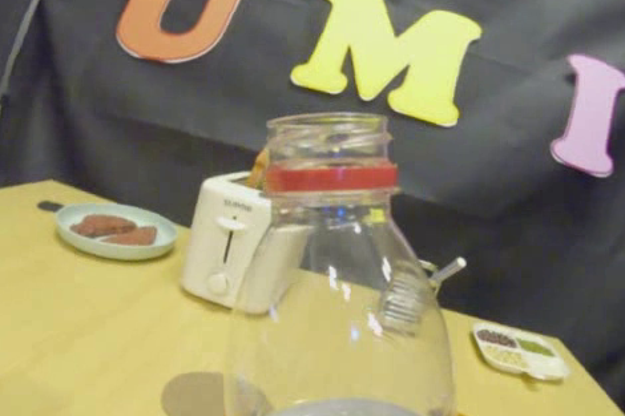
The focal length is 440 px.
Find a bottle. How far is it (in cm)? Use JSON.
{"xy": [338, 379], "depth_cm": 9.1}
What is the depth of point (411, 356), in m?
0.095
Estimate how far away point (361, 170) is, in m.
0.092
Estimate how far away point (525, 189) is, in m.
0.830
